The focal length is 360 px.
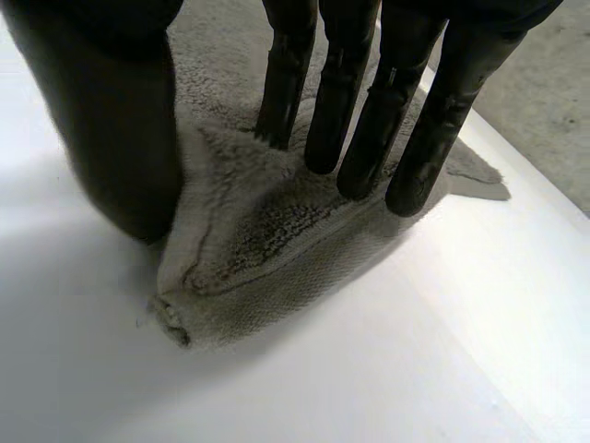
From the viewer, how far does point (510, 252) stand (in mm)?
247

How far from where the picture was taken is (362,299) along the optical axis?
14.8 cm

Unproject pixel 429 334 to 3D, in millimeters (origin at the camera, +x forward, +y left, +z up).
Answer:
(153, -58, -49)

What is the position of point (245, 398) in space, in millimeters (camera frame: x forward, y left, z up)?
(106, 14, -53)

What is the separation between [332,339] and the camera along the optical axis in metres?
0.130

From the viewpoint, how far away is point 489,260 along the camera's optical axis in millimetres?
221

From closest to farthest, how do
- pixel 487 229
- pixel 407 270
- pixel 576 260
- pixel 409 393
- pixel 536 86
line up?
pixel 409 393 < pixel 407 270 < pixel 487 229 < pixel 576 260 < pixel 536 86

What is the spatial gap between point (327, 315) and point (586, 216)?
59.8 cm

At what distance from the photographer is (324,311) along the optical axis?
136 millimetres

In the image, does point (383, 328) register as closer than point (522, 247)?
Yes

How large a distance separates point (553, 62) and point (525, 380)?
0.567m

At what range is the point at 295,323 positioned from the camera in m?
0.128

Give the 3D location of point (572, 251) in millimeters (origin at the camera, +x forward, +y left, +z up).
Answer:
(335, -261, -31)

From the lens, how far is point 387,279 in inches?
6.40

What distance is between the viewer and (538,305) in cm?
21.7

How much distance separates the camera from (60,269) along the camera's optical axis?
4.24 inches

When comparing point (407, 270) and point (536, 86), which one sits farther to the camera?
point (536, 86)

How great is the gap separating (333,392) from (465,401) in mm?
60

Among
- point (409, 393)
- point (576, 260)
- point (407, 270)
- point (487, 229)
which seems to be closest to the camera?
point (409, 393)

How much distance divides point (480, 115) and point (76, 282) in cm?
66.9

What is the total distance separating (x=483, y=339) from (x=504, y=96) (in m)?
0.560

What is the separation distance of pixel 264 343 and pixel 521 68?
64.8 centimetres
